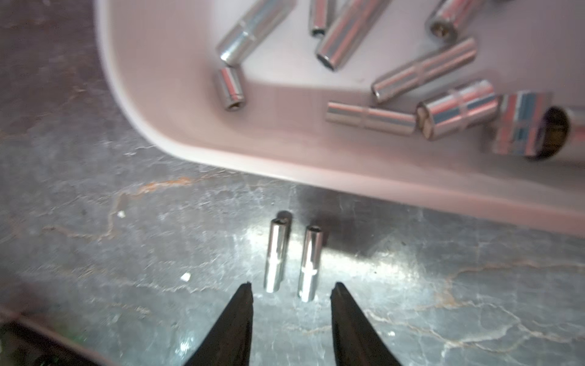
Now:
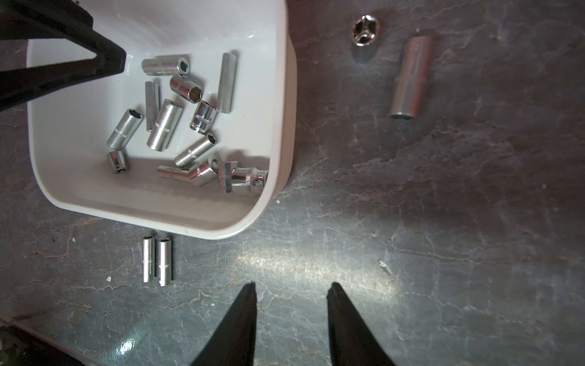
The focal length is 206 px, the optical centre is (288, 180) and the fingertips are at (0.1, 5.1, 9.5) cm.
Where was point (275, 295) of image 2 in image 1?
[535, 334]
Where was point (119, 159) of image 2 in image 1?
[232, 85]
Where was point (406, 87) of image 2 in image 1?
out of view
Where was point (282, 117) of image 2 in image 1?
out of view
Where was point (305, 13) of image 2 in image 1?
out of view
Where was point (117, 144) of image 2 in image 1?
[235, 54]
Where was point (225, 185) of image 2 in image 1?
[513, 140]
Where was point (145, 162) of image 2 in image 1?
[285, 94]
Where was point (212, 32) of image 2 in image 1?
out of view
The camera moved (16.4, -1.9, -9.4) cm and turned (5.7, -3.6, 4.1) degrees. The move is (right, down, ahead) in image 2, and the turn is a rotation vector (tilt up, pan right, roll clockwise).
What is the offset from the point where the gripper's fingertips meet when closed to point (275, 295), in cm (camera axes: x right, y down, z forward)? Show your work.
Same point in image 1: (535, 334)
Lens distortion: small
Without the rotation = (535, 334) rotated by (-5.7, 3.6, -4.1) degrees = (607, 362)
Parallax in x = 607 - 275 = 332 px
Pixels from centre = 607 - 288 = 319 px
Depth = (focal length * move right - pixels from centre * move ahead) / parallax = (206 * 16.4 - 319 * (-9.4)) / 332 = (3378.4 - (-2998.6)) / 332 = 6377 / 332 = 19.2 cm
Right of the camera: about -1.2 cm
Down from the camera: about 10.0 cm
Offset = (right, down, depth) - fingertips = (-1.2, 10.0, 19.2) - (0.1, 5.1, 9.5) = (-1.3, 4.9, 9.7) cm
Would the fingertips close on that exact spot? no
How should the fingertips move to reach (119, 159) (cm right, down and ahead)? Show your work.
Same point in image 1: (232, 85)
Lens distortion: small
Without the rotation = (232, 85) rotated by (-5.7, 3.6, -4.1) degrees = (242, 114)
Parallax in x = 242 - 119 = 123 px
Pixels from centre = 242 - 288 = -46 px
Depth = (focal length * move right - pixels from centre * move ahead) / parallax = (206 * 16.4 - (-46) * (-9.4)) / 123 = (3378.4 - 432.4) / 123 = 2946 / 123 = 24.0 cm
Right of the camera: about -19.8 cm
Down from the camera: about -2.2 cm
Offset = (right, down, depth) - fingertips = (-19.8, -2.2, 24.0) - (0.1, 5.1, 9.5) = (-19.9, -7.3, 14.5) cm
Would the fingertips close on that exact spot? no
